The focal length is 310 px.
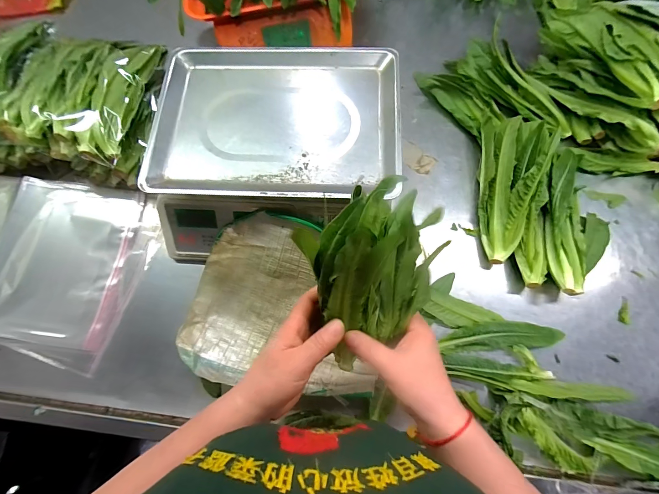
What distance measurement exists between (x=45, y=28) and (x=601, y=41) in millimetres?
890

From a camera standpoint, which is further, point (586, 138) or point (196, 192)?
point (586, 138)

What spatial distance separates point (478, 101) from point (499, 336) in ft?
1.278

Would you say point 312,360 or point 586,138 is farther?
point 586,138

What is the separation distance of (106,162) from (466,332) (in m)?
0.574

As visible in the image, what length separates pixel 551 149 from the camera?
1.396 ft

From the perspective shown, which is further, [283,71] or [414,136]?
[414,136]

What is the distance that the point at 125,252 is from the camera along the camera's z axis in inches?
19.67

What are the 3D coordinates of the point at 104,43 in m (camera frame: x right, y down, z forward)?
(-0.356, -0.322, 0.496)

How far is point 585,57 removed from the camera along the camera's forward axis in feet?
1.650

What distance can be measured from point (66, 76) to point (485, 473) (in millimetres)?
715

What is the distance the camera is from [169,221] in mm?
454

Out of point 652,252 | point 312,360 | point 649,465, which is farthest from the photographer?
point 652,252

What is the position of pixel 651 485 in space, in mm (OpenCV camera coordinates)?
(380, 282, 365)

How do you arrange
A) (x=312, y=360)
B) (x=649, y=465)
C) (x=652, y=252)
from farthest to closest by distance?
(x=652, y=252), (x=649, y=465), (x=312, y=360)

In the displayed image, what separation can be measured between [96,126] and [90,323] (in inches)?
11.44

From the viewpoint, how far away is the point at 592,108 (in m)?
0.487

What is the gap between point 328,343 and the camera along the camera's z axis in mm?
284

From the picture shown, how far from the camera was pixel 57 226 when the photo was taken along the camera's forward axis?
528 mm

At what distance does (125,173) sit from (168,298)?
21.1 centimetres

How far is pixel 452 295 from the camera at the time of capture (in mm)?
467

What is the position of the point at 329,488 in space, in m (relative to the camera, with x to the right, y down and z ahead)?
(0.000, 0.156, 0.200)

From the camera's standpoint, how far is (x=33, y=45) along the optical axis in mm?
495
